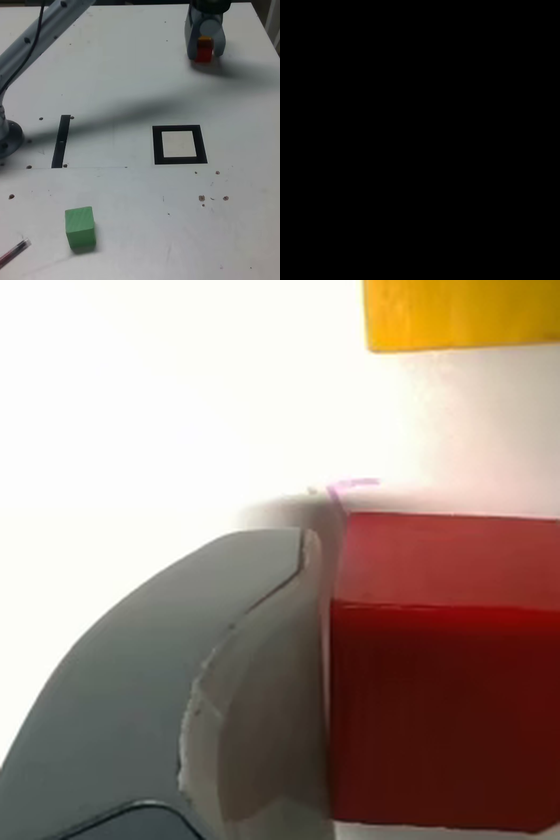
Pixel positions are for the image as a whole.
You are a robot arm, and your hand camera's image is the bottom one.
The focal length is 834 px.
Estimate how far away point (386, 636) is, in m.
0.117
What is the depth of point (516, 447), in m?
0.146
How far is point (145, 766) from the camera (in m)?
0.080
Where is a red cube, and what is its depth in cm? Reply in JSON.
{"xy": [461, 668], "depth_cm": 11.8}
